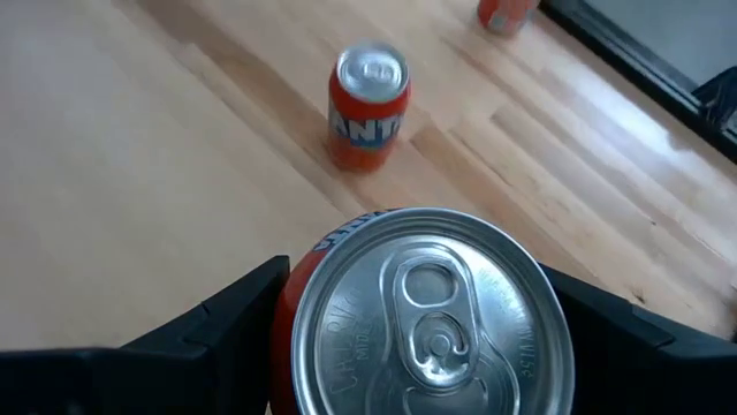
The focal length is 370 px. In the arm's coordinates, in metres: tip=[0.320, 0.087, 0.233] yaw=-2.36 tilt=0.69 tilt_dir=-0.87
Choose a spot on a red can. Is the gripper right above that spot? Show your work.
Red can: pixel (426, 311)
Going straight down, the gripper lands at: (411, 271)
Offset right in the picture ≈ -0.003 m
Offset up in the picture ≈ -0.013 m
Picture right, in the arm's axes = (cos(yaw), sin(yaw)) = (cos(-2.36), sin(-2.36)) = (-0.710, -0.704)
Picture up, in the arm's axes = (-sin(yaw), cos(yaw)) = (0.704, -0.710)
Move = offset right × picture right + offset up × picture up = -0.003 × (-0.710, -0.704) + (-0.013) × (0.704, -0.710) = (-0.007, 0.011) m
New position = tip + move = (0.320, 0.087) + (-0.007, 0.011) = (0.313, 0.098) m
Length of the move = √((-0.007)² + 0.011²) = 0.013 m
Lined up (within 0.02 m)? 0.013 < 0.02, so yes
